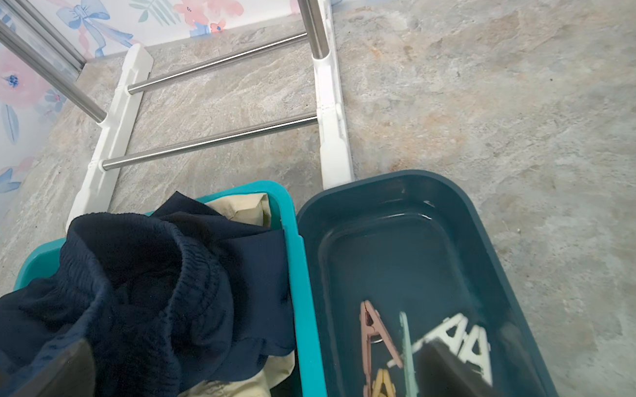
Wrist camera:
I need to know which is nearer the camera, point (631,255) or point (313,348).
point (313,348)
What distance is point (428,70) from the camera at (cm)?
47.1 centimeters
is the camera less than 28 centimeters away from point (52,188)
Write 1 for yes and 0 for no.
0
